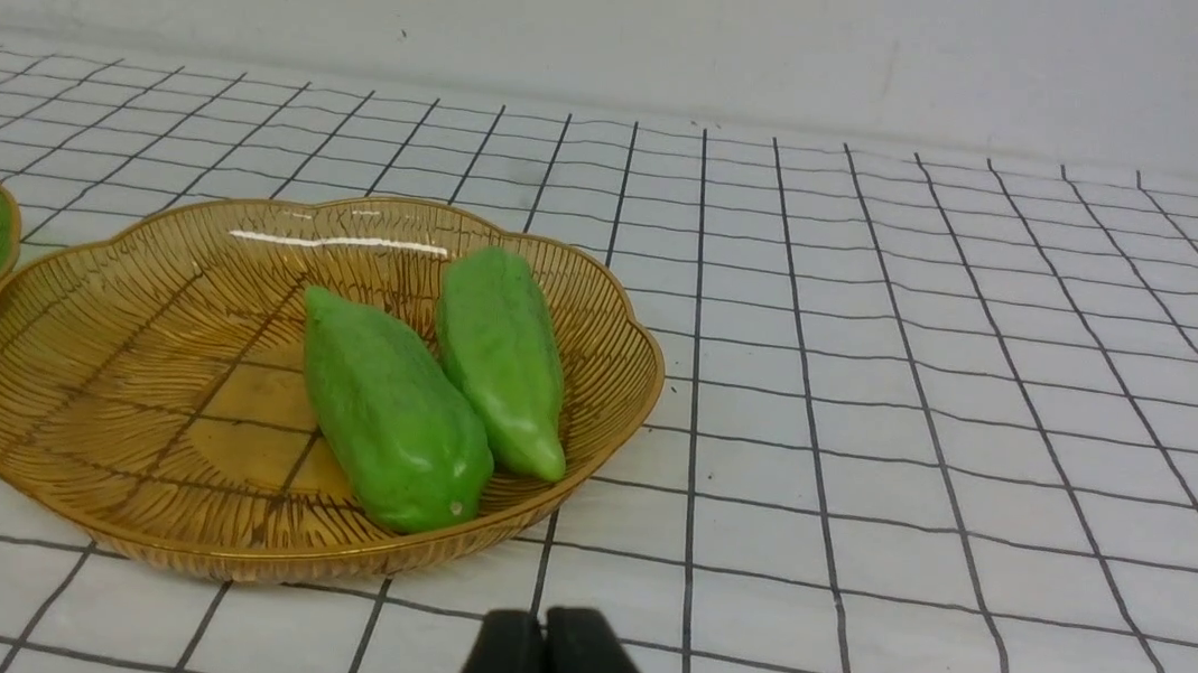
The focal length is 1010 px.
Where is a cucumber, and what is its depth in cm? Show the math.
Position in the image: (402, 429)
Edge pixels: (325, 437), (444, 374)
Apparent size = √((444 − 325)² + (437 − 374)²) = 135 px
Real size ≈ 4.6 cm
Distance from the camera = focal length × real size ÷ apparent size = 1010 × 4.6 ÷ 135 = 34.4 cm
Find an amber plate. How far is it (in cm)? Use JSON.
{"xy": [128, 404], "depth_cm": 39.3}
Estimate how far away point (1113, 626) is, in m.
0.33
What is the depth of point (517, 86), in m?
0.75
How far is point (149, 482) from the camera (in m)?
0.36
